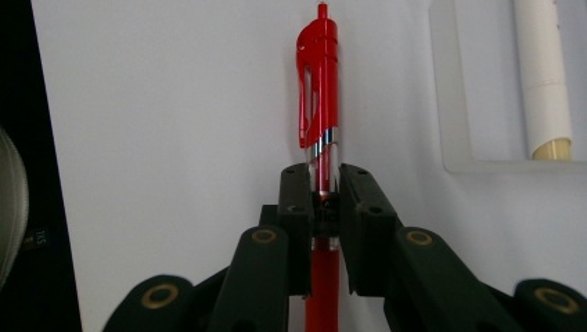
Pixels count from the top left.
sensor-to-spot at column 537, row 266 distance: 110 mm
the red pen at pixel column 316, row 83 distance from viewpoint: 90 mm
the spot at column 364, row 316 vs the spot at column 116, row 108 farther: the spot at column 116, row 108
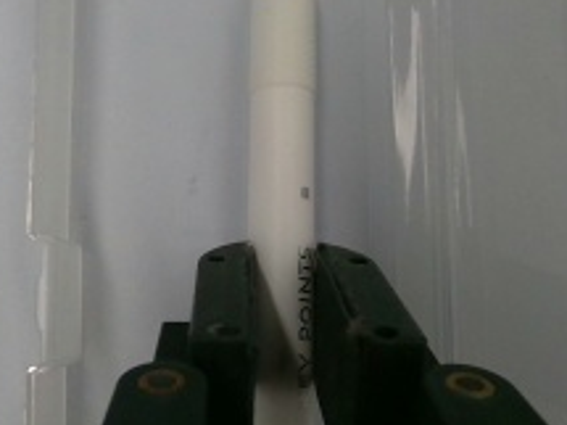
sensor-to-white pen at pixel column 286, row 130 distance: 88 mm
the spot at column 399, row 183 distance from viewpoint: 123 mm
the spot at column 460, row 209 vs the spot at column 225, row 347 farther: the spot at column 460, row 209
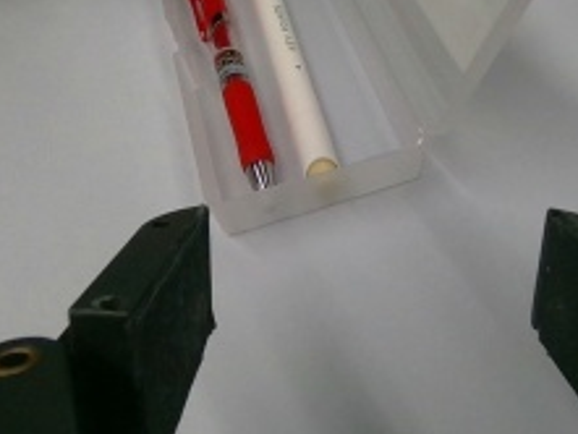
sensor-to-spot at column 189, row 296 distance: 88 mm
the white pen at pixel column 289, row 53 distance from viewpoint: 210 mm
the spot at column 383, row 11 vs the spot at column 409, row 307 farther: the spot at column 383, row 11
